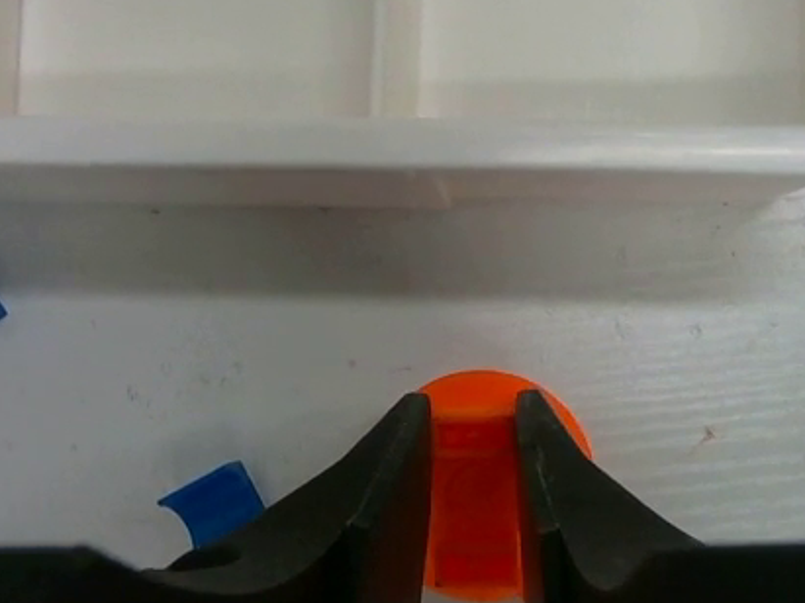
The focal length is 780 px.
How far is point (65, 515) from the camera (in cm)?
16.4
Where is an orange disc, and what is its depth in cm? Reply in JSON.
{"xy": [473, 527], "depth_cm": 14.4}
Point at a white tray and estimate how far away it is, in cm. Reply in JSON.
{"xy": [220, 18], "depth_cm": 16.5}
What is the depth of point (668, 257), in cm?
16.2
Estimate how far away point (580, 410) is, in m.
0.161
